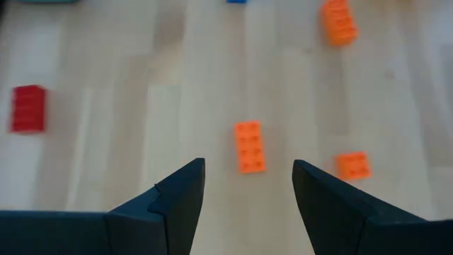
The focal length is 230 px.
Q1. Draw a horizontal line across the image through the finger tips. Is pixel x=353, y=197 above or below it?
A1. below

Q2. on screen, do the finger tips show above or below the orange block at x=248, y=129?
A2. below

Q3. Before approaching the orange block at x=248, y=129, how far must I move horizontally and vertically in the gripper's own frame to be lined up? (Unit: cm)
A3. right: 1.4 centimetres / down: 4.5 centimetres

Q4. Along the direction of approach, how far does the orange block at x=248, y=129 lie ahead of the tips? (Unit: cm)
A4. 18.0 centimetres

